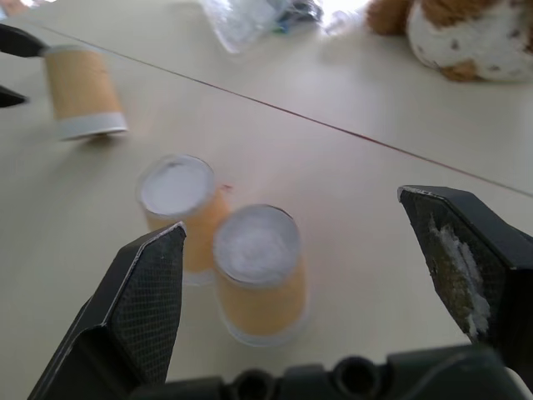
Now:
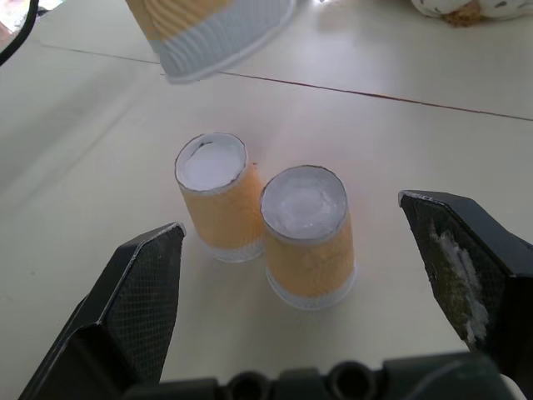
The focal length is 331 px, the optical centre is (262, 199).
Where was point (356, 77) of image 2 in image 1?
[347, 114]
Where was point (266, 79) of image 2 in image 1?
[260, 101]
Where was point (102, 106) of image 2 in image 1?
hidden
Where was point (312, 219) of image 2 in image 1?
[262, 262]
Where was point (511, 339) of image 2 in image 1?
on the gripper
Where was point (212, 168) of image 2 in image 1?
[176, 193]
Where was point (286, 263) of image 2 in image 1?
[232, 300]
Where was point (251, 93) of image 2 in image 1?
[242, 113]
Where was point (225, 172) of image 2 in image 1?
[187, 198]
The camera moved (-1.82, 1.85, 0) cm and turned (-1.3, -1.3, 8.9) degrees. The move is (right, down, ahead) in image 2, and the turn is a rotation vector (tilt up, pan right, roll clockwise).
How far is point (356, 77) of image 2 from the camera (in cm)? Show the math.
Same point in image 1: (347, 114)
Lens distortion: small
Corrected for the turn = (347, 114) rotated by (1.3, 1.3, -8.9) degrees = (341, 93)
Disparity in y = 93 - 77 = 16 px
Pixels from centre = 93 - 199 = -106 px
Depth = (focal length * move down - pixels from centre * move ahead) / disparity = (331 * 1.85 - (-106) * 0) / 16 = (612.35 - 0) / 16 = 612.35 / 16 = 38.3 cm
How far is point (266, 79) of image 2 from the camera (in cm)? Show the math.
Same point in image 1: (260, 101)
Lens distortion: small
Corrected for the turn = (260, 101) rotated by (1.3, 1.3, -8.9) degrees = (252, 94)
Disparity in y = 94 - 79 = 15 px
Pixels from centre = 94 - 199 = -105 px
Depth = (focal length * move down - pixels from centre * move ahead) / disparity = (331 * 1.85 - (-105) * 0) / 15 = (612.35 - 0) / 15 = 612.35 / 15 = 40.8 cm
